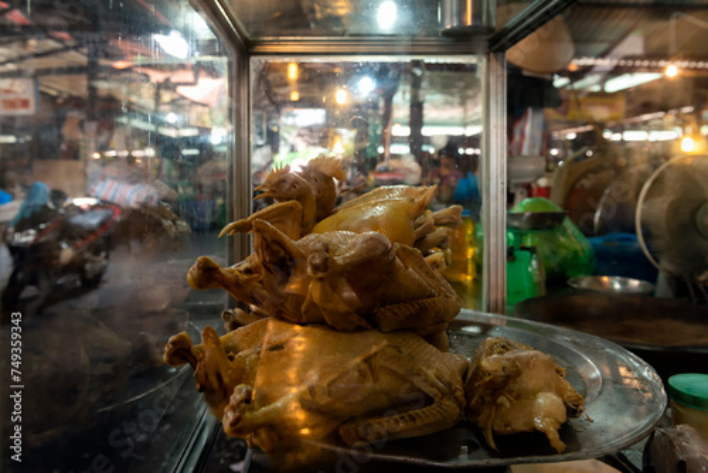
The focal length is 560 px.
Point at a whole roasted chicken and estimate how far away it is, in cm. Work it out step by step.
Pixel: (323, 384)
Endpoints: (164, 358), (462, 392)
Apparent span = √((462 − 164)² + (392 − 358)²) = 300 px
True span ≈ 26.4 cm
Distance from the camera = focal length × true span ÷ apparent span = 560 × 26.4 ÷ 300 = 49.3 cm
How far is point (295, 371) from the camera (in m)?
0.491
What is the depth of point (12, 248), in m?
0.373
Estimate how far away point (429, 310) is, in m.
0.557
